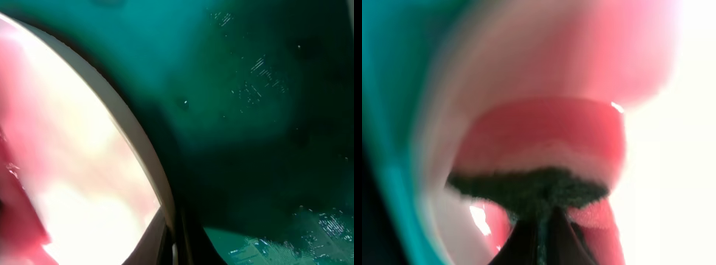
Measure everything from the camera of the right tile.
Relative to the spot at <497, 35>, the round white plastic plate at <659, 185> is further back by 0.021 m.
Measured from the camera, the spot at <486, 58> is 0.075 m away.
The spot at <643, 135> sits 0.082 m from the camera.
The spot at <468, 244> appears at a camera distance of 0.118 m.
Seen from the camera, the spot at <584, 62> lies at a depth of 0.073 m.
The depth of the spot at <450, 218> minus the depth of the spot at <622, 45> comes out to 0.039 m.
